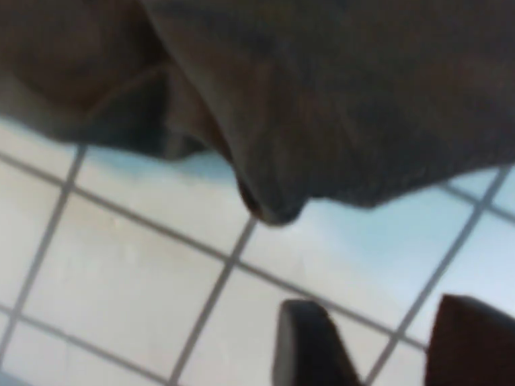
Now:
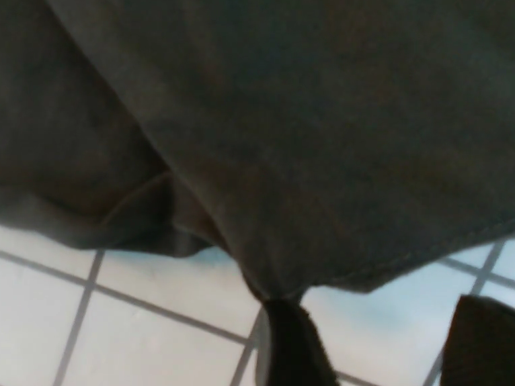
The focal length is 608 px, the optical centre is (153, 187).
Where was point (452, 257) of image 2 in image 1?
[456, 182]
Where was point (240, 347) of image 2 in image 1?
[220, 265]
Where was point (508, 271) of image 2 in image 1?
[509, 203]
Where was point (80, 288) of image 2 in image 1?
[57, 189]
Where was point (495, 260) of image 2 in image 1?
[496, 190]
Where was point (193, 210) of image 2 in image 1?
[190, 108]
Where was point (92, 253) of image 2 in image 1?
[73, 151]
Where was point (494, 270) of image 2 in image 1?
[494, 201]
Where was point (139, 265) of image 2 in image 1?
[123, 168]
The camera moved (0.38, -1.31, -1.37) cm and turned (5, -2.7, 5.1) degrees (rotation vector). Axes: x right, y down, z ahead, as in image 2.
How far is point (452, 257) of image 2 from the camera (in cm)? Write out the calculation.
Same point in image 1: (456, 182)
Lens distortion: small
With the camera's turn undone = (456, 182) rotated by (-5, 2.7, -5.1) degrees = (494, 207)
Disparity in y = 207 - 257 = -50 px
Pixels from centre = 207 - 187 = 20 px
Depth = (focal length * move down - pixels from centre * move ahead) / disparity = (608 * (-1.31) - 20 * (-1.37)) / (-50) = (-796.48 - (-27.4)) / (-50) = -769.08 / (-50) = 15.4 cm
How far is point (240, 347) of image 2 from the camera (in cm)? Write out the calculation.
Same point in image 1: (220, 265)
Lens distortion: small
With the camera's turn undone = (220, 265) rotated by (-5, 2.7, -5.1) degrees = (260, 313)
Disparity in y = 313 - 347 = -34 px
Pixels from centre = 313 - 187 = 126 px
Depth = (focal length * move down - pixels from centre * move ahead) / disparity = (608 * (-1.31) - 126 * (-1.37)) / (-34) = (-796.48 - (-172.62)) / (-34) = -623.86 / (-34) = 18.3 cm
